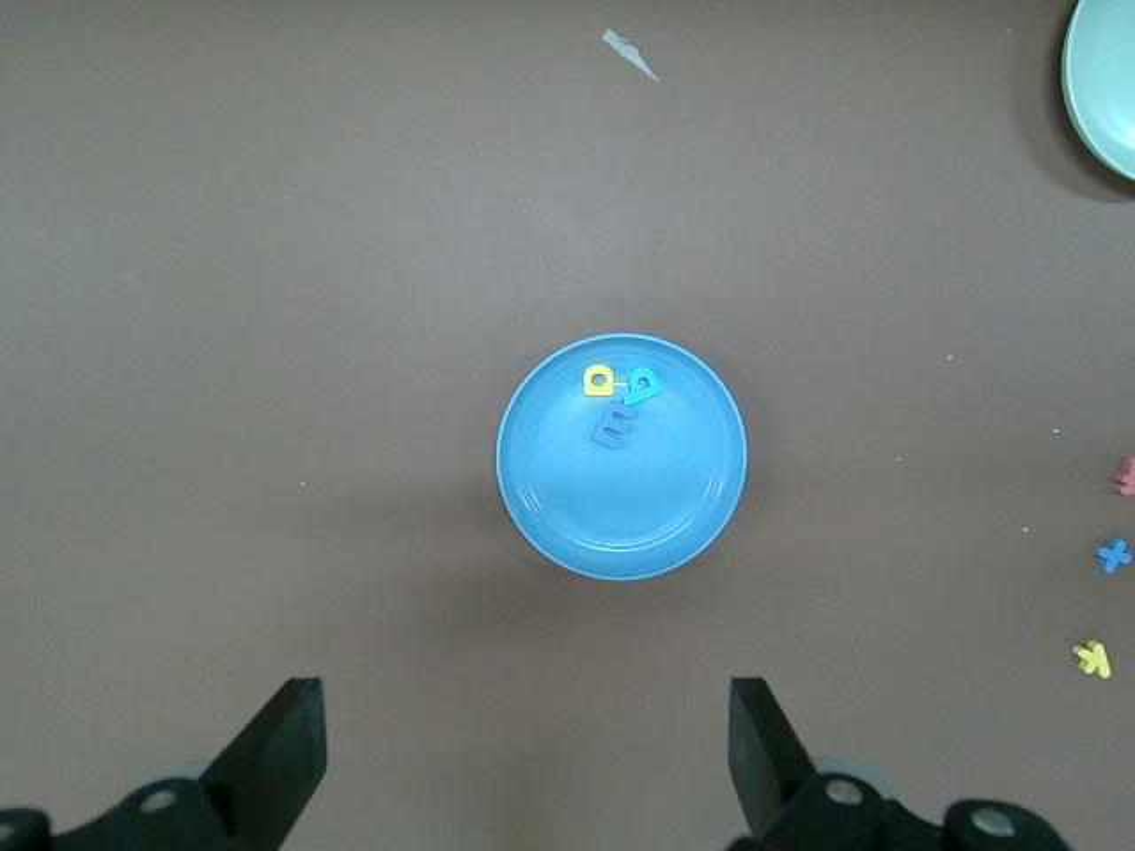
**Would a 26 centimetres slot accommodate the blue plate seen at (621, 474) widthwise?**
Yes.

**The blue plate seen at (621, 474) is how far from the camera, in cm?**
Depth: 56.2 centimetres.

